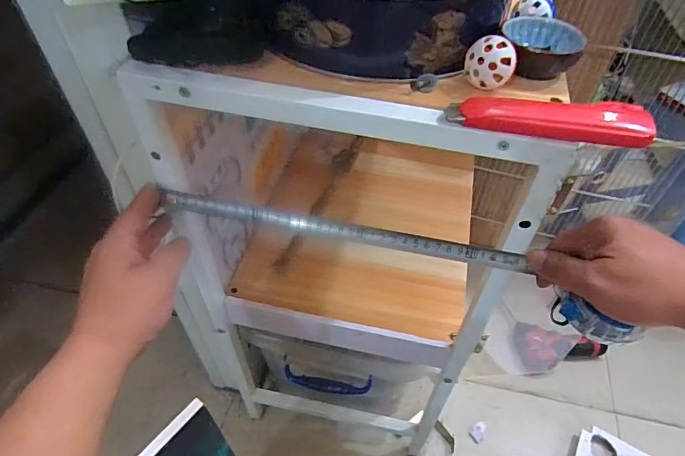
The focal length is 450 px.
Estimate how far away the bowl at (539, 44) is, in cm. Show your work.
Edge pixels: (503, 35), (584, 36)
Physical size ≈ 6.7 cm
Size in pixels = √((584 − 503)² + (36 − 35)²) = 81 px
Distance = focal length × physical size / size in pixels = 450 × 6.7 / 81 = 37.2 cm
